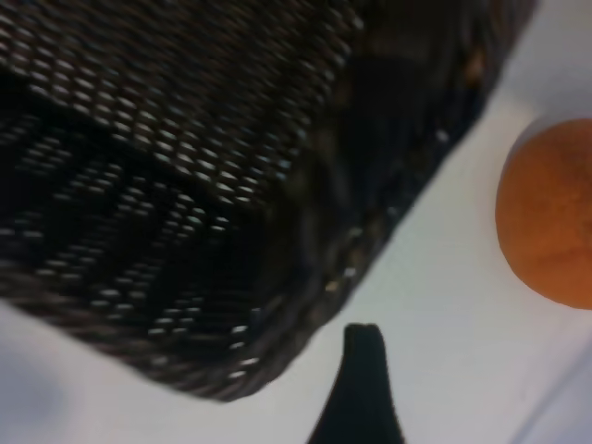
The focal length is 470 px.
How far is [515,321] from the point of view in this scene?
0.781 feet

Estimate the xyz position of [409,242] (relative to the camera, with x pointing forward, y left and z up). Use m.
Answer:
(0.240, -0.056, -0.016)

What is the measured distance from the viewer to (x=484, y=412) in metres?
0.246

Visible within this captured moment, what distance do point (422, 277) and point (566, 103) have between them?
10.6 cm

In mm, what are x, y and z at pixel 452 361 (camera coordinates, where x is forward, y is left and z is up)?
(244, -78, -76)

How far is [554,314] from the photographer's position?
9.28 inches

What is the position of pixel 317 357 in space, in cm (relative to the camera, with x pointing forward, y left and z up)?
(26.1, -1.0, -8.0)

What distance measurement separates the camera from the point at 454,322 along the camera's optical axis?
242 millimetres

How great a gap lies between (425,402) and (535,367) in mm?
57

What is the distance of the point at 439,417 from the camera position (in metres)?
0.249

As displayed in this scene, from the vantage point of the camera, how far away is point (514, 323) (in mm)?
238

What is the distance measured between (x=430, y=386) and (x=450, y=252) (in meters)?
0.071

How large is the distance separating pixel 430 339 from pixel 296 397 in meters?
0.079

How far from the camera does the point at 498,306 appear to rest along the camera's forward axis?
0.238 metres

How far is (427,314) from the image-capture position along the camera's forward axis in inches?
9.55

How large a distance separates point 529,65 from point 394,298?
129mm

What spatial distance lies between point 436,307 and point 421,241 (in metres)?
0.034

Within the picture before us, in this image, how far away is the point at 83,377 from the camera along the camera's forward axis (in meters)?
0.274
